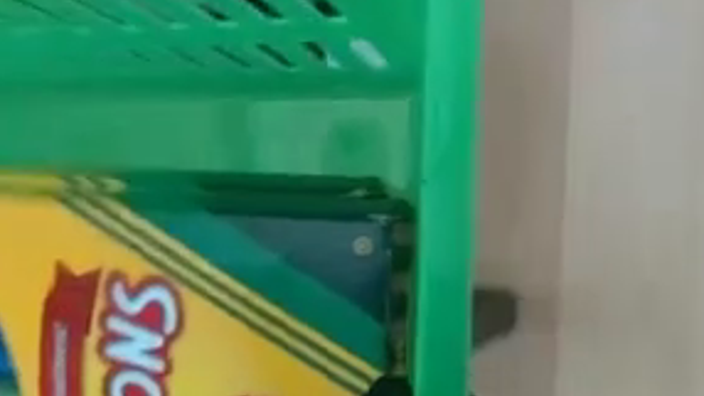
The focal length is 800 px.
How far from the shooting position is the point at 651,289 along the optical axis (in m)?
0.284

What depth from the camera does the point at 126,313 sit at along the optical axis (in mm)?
151

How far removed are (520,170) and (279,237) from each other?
183 millimetres

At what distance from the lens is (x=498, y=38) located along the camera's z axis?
0.315 m

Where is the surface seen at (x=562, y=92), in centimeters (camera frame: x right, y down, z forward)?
(7.8, -3.9, 30.3)

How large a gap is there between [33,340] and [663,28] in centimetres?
23.7

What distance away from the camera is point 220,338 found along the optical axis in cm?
14.5

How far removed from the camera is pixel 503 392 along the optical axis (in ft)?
0.987

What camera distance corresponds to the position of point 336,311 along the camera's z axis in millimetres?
139

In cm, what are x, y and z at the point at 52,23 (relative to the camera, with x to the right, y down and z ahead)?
(-4.7, -2.7, 12.8)

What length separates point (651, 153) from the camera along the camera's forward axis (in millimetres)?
288

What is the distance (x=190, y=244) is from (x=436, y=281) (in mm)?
77

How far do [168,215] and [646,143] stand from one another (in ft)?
0.657

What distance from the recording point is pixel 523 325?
0.987 feet

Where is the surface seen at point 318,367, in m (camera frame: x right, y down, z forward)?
(-0.006, 0.031, 0.141)

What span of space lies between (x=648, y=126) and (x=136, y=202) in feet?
0.670

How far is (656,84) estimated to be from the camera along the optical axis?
291mm
